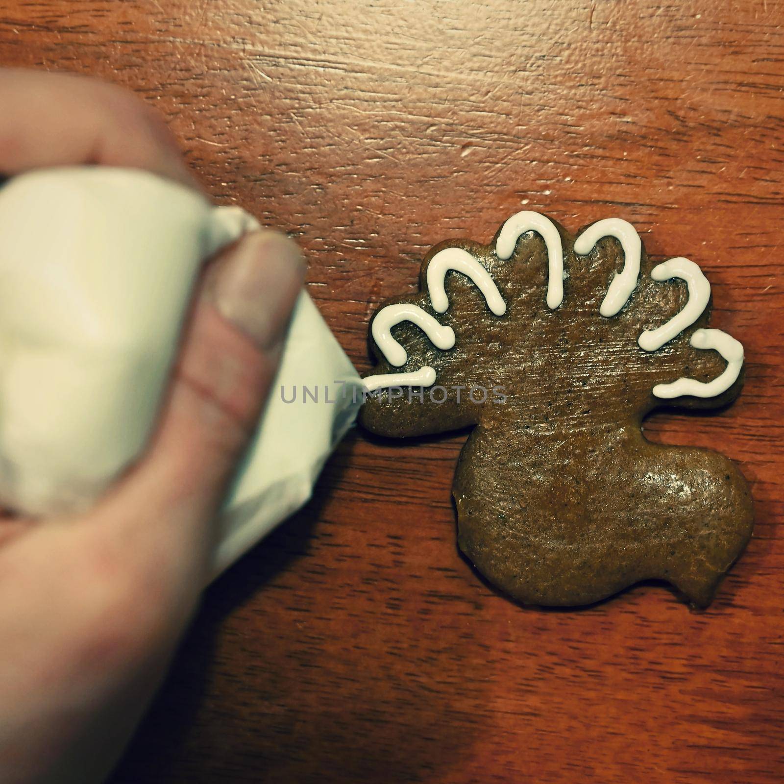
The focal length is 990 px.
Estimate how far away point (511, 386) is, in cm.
18.5
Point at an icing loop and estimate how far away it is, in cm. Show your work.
Pixel: (629, 263)
Edges: (608, 218), (623, 306)
Span in pixels = √((623 - 608)² + (306 - 218)²) = 89 px
Physical span ≈ 1.7 cm
Distance from the camera = focal length × physical span / span in pixels = 990 × 1.7 / 89 = 18.9 cm
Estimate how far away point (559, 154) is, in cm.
19.1
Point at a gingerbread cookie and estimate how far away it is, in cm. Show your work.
Pixel: (567, 409)
Edges: (457, 243), (696, 603)
Span in pixels = √((696 - 457)² + (603 - 243)²) = 432 px
Physical span ≈ 8.1 cm
Distance from the camera = focal length × physical span / span in pixels = 990 × 8.1 / 432 = 18.6 cm
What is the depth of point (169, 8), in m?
0.191
